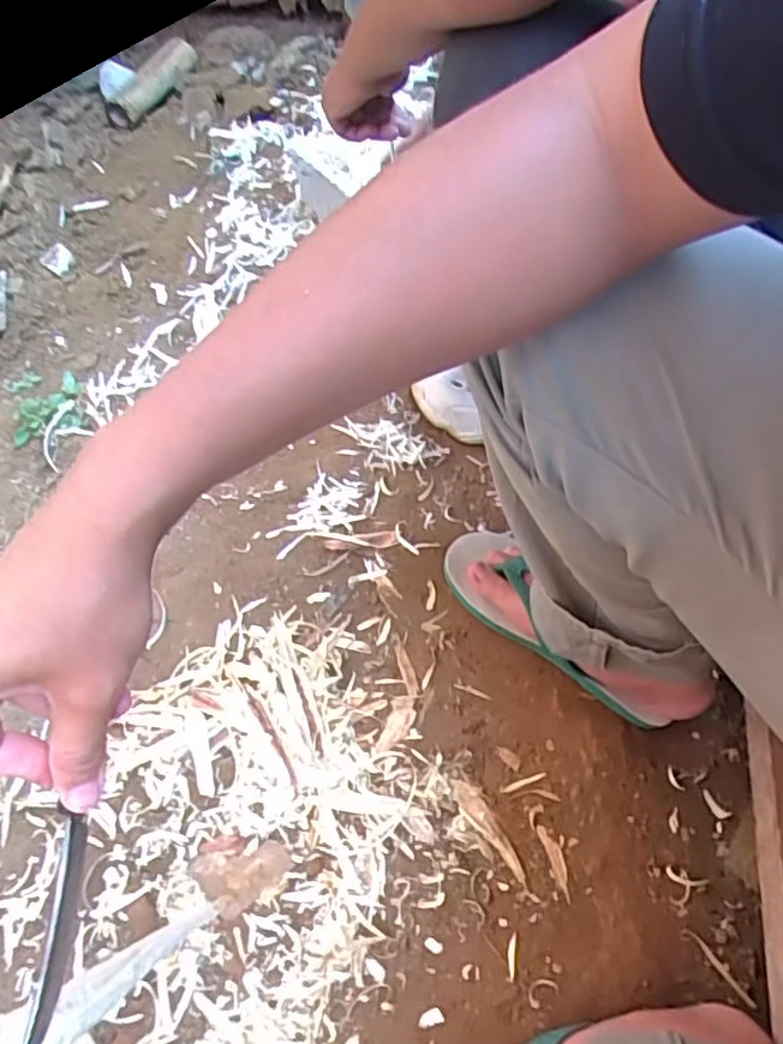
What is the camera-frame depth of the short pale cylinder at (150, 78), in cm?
140.6
